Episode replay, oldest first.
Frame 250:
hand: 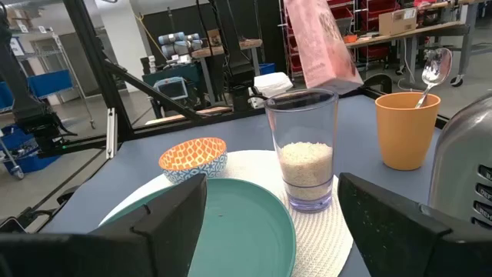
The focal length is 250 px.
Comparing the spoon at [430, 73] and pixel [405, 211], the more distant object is the spoon at [430, 73].
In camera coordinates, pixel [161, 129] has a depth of 735 mm.
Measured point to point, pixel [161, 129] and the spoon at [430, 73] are 647 mm apart.
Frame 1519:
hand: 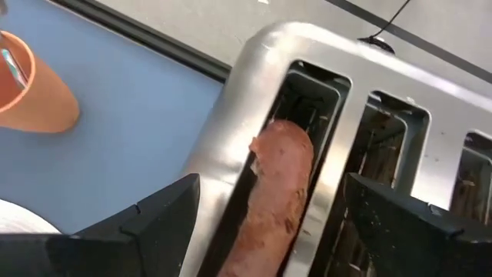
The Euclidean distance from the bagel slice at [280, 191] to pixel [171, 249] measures 47 mm.
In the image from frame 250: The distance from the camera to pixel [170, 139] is 677 mm.
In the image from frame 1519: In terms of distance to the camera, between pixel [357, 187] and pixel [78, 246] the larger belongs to pixel [357, 187].
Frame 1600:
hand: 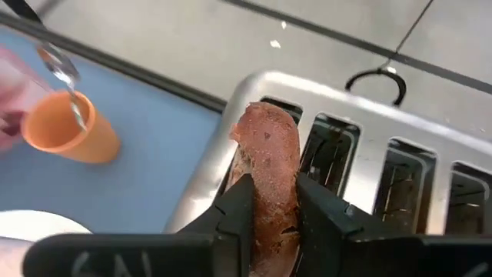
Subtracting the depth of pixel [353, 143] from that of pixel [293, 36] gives 1411 mm.
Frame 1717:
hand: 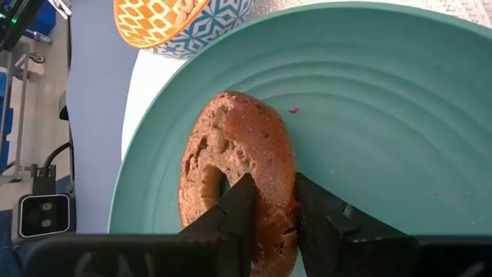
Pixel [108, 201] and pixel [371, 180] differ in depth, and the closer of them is pixel [371, 180].
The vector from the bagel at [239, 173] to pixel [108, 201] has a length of 210 mm.
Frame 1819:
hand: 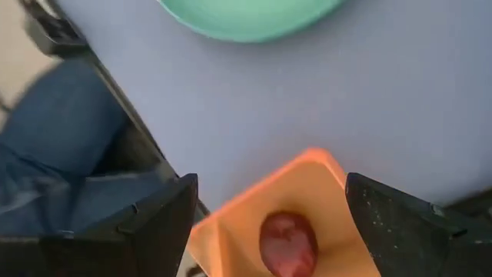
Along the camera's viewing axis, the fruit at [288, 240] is 250 mm out.
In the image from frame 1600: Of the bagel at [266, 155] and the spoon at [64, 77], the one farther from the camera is the spoon.
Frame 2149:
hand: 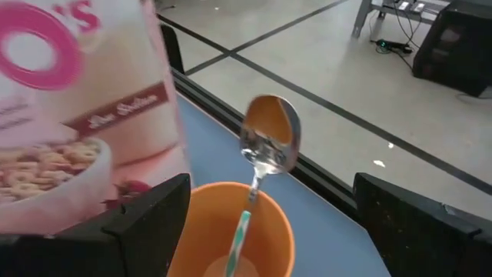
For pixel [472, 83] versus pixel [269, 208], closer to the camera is pixel [269, 208].
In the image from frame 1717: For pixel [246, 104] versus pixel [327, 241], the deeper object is pixel [246, 104].
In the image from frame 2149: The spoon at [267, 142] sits 139 mm from the camera.
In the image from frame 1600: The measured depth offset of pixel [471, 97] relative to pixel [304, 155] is 1282 mm.
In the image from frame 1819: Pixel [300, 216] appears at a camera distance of 276 mm.
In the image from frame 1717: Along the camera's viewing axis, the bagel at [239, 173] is 106 mm out.
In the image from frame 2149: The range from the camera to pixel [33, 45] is 118 mm.
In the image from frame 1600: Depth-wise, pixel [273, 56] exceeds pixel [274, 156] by 1436 mm.
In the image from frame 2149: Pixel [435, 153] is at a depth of 1446 mm.
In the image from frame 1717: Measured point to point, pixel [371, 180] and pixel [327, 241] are 66 mm apart.
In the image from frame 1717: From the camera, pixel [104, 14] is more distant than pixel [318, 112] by 180 mm.
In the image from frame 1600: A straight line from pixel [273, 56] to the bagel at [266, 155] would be 1533 mm long.
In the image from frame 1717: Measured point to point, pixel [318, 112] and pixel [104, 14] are 324 mm apart.
